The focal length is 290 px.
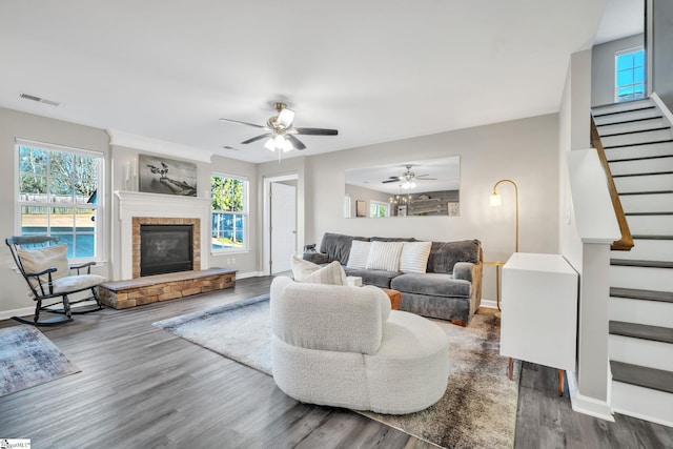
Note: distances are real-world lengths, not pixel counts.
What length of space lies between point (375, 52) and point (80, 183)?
14.8ft

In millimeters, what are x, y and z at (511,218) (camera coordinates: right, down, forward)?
(2364, -85, 3979)

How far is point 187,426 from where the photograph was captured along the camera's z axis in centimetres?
165

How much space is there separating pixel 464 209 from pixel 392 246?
3.85ft

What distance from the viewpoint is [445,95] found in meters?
3.21

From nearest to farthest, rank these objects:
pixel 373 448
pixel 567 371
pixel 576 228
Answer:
pixel 373 448
pixel 576 228
pixel 567 371

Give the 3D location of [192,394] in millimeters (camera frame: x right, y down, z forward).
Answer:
(-956, 1134, 1962)

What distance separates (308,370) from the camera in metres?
1.75

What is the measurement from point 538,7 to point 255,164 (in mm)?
5698

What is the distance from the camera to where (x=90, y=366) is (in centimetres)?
234

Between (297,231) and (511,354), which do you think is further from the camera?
(297,231)

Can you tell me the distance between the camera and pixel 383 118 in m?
3.90

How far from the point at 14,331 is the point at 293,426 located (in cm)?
345

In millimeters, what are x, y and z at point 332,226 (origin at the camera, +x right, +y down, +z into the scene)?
(-71, 41, 5703)

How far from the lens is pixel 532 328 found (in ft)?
6.49

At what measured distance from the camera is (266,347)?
2705 mm

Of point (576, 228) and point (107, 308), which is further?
point (107, 308)

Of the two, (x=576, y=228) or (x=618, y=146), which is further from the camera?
(x=618, y=146)

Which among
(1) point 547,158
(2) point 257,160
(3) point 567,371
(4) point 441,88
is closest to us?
(3) point 567,371

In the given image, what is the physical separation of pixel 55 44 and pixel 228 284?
387cm

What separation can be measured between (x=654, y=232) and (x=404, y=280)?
227cm

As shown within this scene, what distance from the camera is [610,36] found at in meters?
3.70

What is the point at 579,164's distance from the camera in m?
2.07
